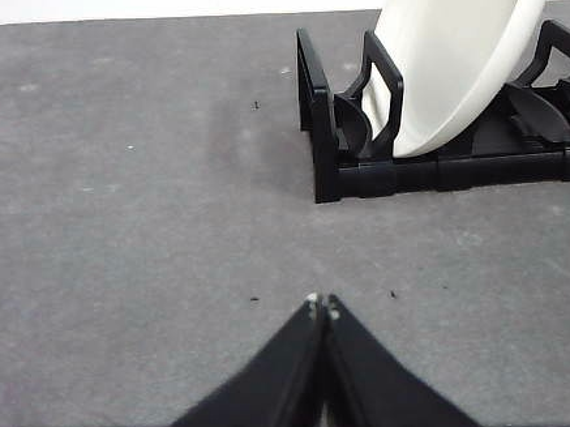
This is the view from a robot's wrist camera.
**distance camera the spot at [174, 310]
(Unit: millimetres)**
About 307 millimetres

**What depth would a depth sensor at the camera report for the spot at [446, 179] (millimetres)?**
About 381 millimetres

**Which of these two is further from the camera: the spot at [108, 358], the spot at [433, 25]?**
The spot at [433, 25]

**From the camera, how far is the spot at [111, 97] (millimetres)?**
About 542 millimetres

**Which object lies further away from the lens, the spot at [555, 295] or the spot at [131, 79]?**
The spot at [131, 79]

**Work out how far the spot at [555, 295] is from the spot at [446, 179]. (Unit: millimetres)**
About 109 millimetres

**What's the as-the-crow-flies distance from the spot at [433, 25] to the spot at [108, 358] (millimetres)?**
About 317 millimetres

